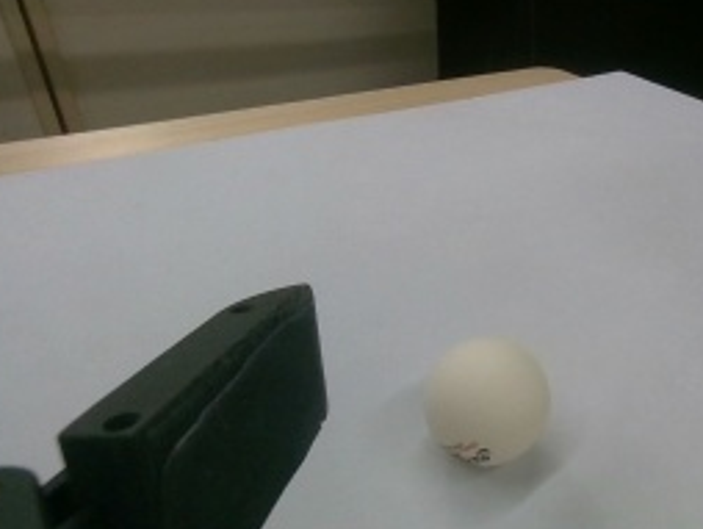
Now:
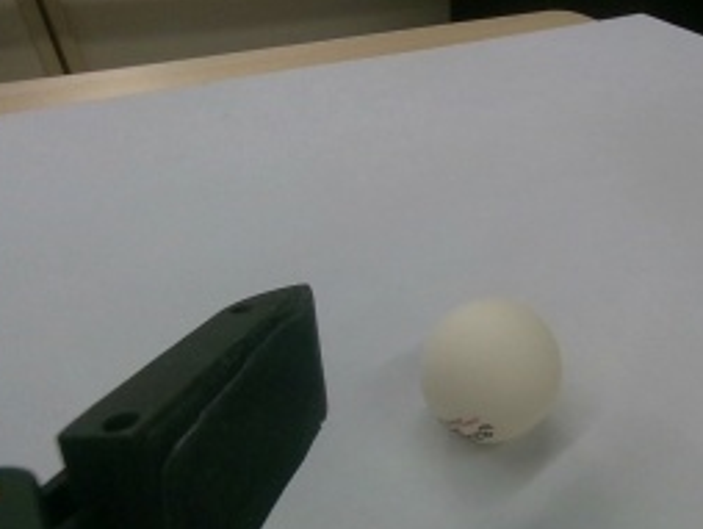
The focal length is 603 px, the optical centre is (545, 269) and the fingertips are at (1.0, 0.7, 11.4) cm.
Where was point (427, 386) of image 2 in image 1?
[430, 415]
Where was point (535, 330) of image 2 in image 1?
[527, 364]
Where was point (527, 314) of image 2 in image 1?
[519, 351]
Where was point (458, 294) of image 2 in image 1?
[453, 336]
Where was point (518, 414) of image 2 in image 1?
[514, 438]
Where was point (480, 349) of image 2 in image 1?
[479, 382]
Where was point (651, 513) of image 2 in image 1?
[637, 526]
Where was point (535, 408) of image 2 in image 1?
[529, 433]
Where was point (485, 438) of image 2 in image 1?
[483, 462]
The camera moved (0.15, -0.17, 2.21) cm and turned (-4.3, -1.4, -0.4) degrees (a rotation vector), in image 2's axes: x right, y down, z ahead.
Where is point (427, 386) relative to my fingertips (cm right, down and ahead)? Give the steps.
In image 1: (430, 415)
Lens distortion: small
With the camera's turn undone = (430, 415) rotated by (4.3, 1.4, 0.4) degrees = (446, 367)
Shift in x = 446 - 427 = 19 px
Pixels from centre = 446 - 545 = -99 px
Depth = (focal length × move right - pixels from centre × move ahead) / shift = (603 × 0.15 - (-99) × 2.21) / 19 = (90.45 - (-218.79)) / 19 = 309.24 / 19 = 16.3 cm
Right of the camera = (x - centre x) × depth / focal length = (427 - 545) × 16.3 / 603 = -3.2 cm
Down from the camera = (y - centre y) × depth / focal length = (386 - 269) × 16.3 / 603 = 3.2 cm
Offset = (right, down, depth) - fingertips = (-3.2, 3.2, 16.3) - (1.0, 0.7, 11.4) = (-4.2, 2.5, 4.9) cm
Between the fingers? no
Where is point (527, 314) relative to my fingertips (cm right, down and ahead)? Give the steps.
In image 1: (519, 351)
Lens distortion: small
With the camera's turn undone = (519, 351) rotated by (4.3, 1.4, 0.4) degrees = (533, 305)
Shift in y = 305 - 314 = -9 px, too small to triangulate
Estimated depth ≈ 16.8 cm
Right of the camera = (x - centre x) × depth / focal length = (527 - 545) × 16.8 / 603 = -0.5 cm
Down from the camera = (y - centre y) × depth / focal length = (314 - 269) × 16.8 / 603 = 1.3 cm
Offset = (right, down, depth) - fingertips = (-0.5, 1.3, 16.8) - (1.0, 0.7, 11.4) = (-1.5, 0.6, 5.4) cm
Between the fingers? no
